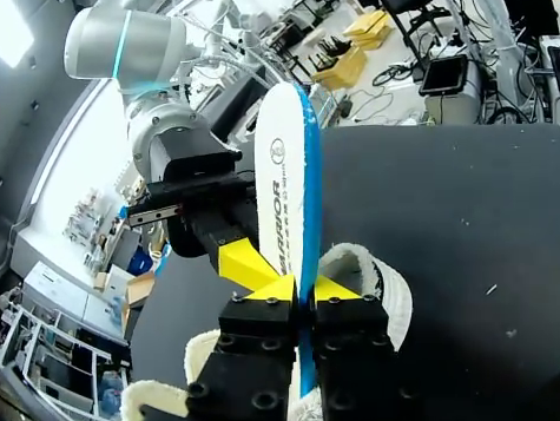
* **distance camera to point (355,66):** 1.90 m
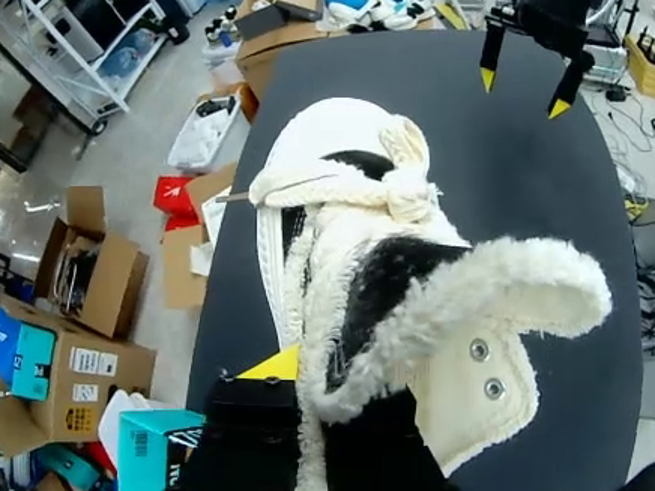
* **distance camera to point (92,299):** 1.15 m
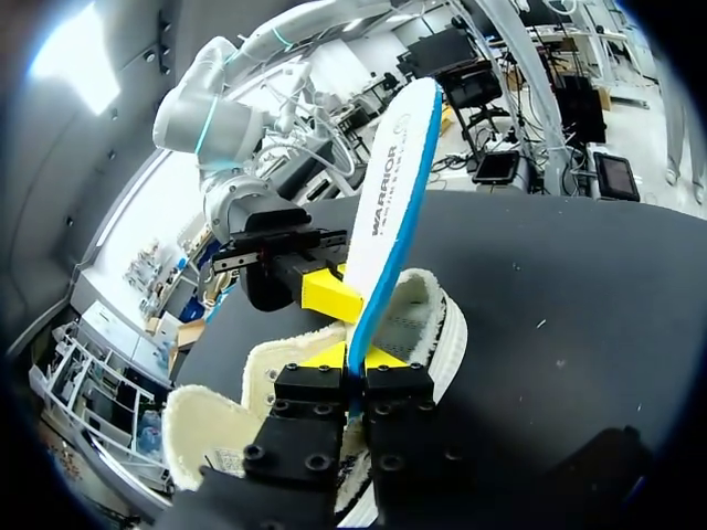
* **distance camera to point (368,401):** 0.08 m
